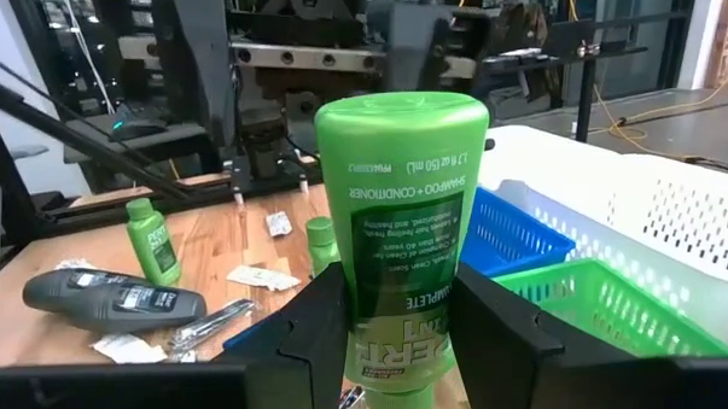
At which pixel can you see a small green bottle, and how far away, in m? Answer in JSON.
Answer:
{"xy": [401, 220], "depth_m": 0.086}

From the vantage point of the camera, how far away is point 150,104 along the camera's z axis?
0.20 m

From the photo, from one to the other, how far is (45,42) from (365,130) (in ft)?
12.57

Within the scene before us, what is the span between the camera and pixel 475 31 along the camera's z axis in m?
0.20

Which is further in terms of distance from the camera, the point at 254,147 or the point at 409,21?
the point at 254,147

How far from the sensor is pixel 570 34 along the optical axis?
256.2cm

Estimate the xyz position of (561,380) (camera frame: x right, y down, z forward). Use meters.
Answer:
(0.027, 0.024, 0.053)

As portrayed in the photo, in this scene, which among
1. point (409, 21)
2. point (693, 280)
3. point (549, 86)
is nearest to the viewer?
point (409, 21)

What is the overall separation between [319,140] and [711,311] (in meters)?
0.26

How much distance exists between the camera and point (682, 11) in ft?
12.72

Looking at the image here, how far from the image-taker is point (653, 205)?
387 mm

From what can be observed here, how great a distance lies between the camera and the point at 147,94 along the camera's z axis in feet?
0.66

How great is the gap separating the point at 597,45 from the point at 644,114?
4.555 feet

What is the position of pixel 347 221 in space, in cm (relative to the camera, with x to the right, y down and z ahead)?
(-0.4, 0.4, 9.1)

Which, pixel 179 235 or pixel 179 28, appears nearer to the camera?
pixel 179 28

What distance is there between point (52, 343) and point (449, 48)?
1.369 ft

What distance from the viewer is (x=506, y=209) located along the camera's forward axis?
15.14 inches

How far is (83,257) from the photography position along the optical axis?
50.4 cm
